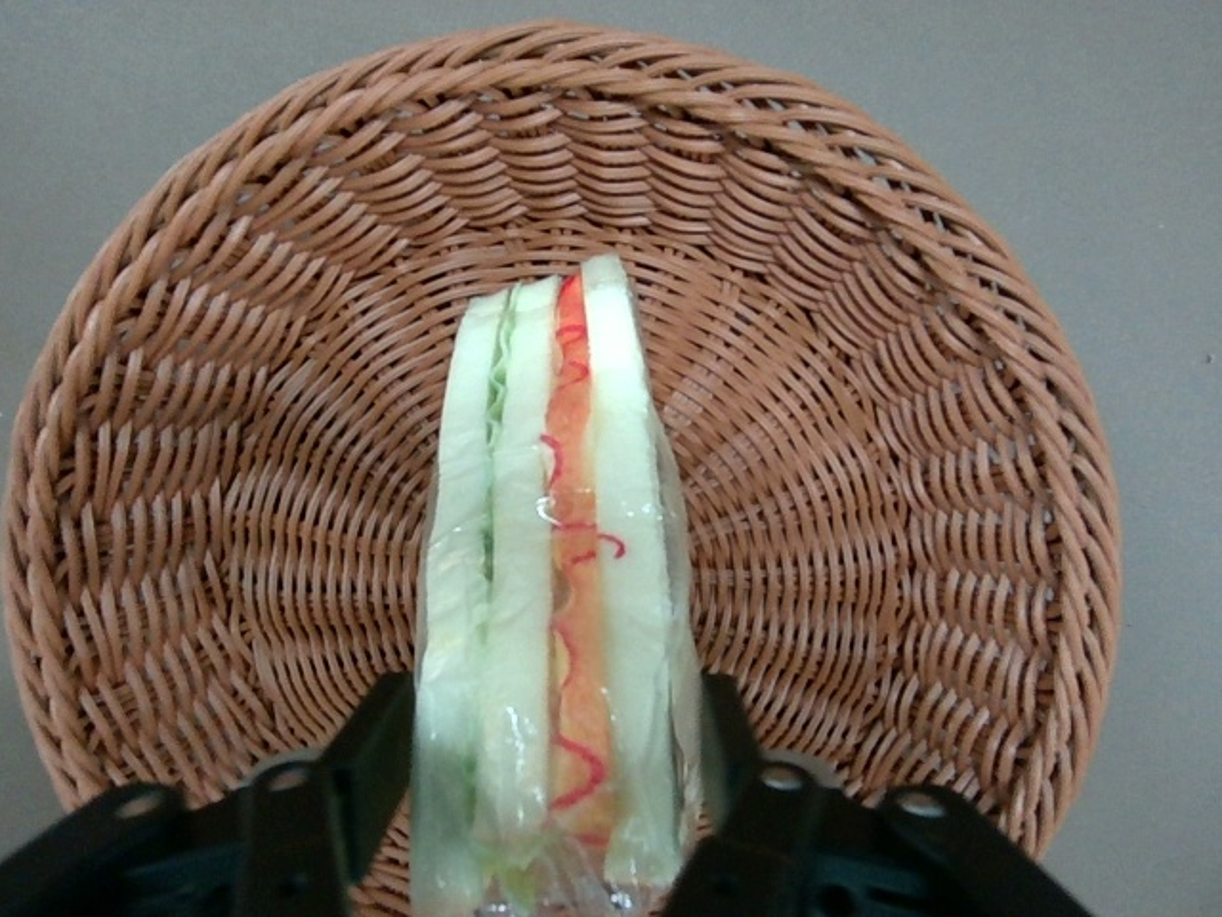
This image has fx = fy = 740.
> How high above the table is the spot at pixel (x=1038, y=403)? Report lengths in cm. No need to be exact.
around 6 centimetres
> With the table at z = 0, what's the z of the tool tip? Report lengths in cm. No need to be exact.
around 9 centimetres
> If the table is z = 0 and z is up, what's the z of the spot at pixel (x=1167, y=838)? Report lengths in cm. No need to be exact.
around 0 centimetres
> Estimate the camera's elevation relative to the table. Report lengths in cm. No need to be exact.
around 24 centimetres
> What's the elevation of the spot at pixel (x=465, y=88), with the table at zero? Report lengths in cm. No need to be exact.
around 6 centimetres
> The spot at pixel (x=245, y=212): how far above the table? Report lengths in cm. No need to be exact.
around 5 centimetres
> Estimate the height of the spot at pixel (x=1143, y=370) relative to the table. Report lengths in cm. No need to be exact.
around 0 centimetres
